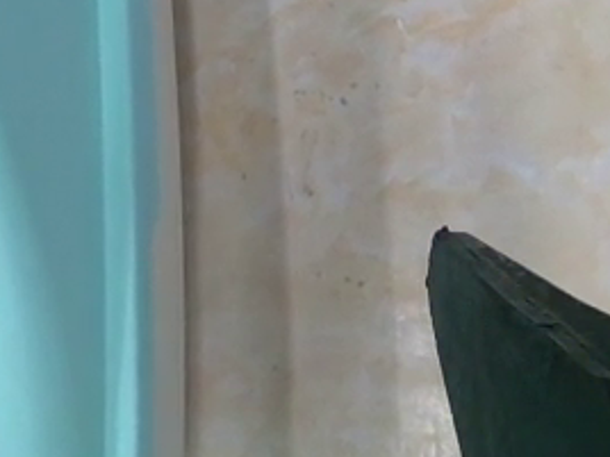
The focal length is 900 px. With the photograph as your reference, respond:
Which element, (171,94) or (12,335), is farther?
(171,94)

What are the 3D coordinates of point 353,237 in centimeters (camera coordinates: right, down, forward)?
(1.9, 0.3, 37.2)

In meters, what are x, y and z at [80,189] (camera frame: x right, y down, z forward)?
(-0.074, -0.013, 0.291)

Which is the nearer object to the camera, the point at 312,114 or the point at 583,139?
the point at 583,139

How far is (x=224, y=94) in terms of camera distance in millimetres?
395

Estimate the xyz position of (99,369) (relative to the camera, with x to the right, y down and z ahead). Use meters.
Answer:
(-0.067, 0.046, 0.292)

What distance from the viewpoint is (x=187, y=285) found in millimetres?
396

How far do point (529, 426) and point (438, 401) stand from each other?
256 mm

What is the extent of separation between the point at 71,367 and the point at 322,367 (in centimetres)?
12.1

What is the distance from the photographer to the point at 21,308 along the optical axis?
0.277 m

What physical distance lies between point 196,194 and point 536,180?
14.4 centimetres

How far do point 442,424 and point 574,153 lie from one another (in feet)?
0.377

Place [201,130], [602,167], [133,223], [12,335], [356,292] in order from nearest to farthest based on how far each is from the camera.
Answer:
[12,335] < [133,223] < [602,167] < [356,292] < [201,130]

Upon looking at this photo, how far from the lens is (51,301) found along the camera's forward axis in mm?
282

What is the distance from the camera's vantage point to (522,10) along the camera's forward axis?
0.353 m

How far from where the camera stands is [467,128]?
0.359m

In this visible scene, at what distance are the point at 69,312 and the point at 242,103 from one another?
0.467 ft

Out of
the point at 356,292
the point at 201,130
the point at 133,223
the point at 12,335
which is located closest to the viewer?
the point at 12,335

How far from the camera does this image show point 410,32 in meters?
0.367

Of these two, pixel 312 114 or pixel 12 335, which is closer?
pixel 12 335

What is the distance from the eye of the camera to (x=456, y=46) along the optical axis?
361mm

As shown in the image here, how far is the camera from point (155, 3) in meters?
0.323

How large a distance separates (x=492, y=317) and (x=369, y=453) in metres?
0.260
